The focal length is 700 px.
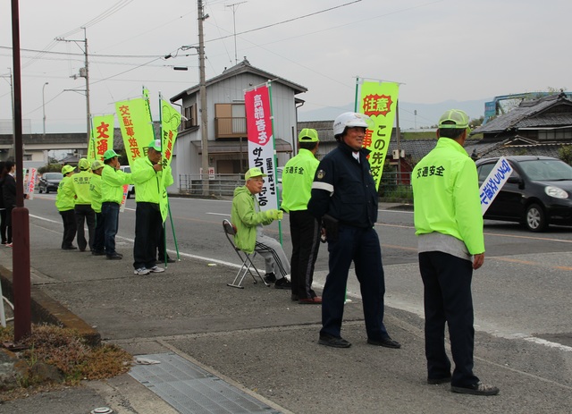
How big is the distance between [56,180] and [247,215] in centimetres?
4663

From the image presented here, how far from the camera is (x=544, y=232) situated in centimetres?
1554

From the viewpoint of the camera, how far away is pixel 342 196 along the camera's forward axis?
238 inches

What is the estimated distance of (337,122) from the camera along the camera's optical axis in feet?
20.2

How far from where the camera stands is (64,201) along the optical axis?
14312mm

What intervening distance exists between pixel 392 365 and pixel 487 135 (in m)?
37.5

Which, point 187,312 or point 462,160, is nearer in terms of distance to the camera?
point 462,160

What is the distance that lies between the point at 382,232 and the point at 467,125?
36.6ft

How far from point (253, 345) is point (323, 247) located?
802 cm

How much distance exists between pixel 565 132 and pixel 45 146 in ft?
165

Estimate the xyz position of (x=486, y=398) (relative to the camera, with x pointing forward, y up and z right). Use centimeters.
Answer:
(486, -133, 140)

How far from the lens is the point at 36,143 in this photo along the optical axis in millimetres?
68812

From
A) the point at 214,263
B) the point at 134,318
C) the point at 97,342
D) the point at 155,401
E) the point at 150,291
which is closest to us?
the point at 155,401

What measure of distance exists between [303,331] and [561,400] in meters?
2.61

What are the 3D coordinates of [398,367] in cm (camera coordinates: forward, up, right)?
(564, -130, 91)

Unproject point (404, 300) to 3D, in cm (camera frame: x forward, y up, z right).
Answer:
(878, -118, 149)

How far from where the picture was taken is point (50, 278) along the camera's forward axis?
398 inches

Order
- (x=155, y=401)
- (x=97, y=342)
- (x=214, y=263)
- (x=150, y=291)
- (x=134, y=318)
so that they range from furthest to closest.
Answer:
(x=214, y=263) > (x=150, y=291) > (x=134, y=318) > (x=97, y=342) > (x=155, y=401)

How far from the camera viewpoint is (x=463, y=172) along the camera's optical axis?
4895 millimetres

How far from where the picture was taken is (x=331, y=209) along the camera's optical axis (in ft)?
20.0

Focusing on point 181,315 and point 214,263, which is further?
point 214,263

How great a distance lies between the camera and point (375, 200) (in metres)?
6.26

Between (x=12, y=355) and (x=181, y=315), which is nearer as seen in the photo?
(x=12, y=355)
